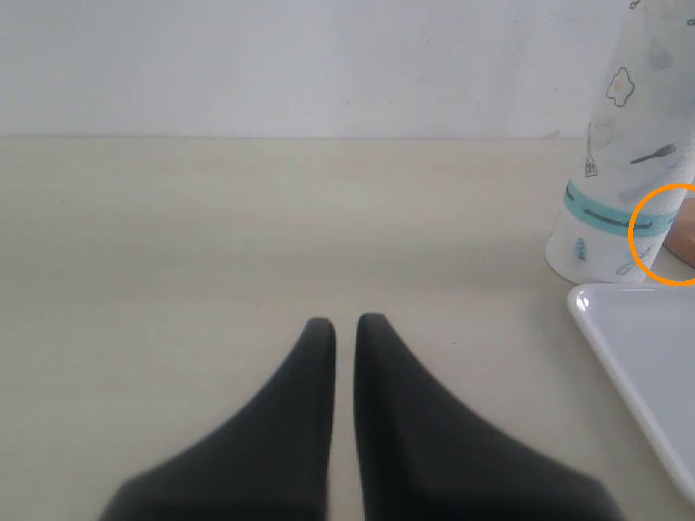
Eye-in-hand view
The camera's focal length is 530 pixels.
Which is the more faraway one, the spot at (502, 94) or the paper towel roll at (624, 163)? The spot at (502, 94).
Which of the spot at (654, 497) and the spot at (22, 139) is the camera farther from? The spot at (22, 139).
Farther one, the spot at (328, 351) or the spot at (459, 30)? The spot at (459, 30).
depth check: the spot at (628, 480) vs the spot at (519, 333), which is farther The spot at (519, 333).
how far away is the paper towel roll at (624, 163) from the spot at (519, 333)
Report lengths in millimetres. 140 mm.
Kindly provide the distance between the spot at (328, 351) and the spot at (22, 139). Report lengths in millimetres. 681 mm.
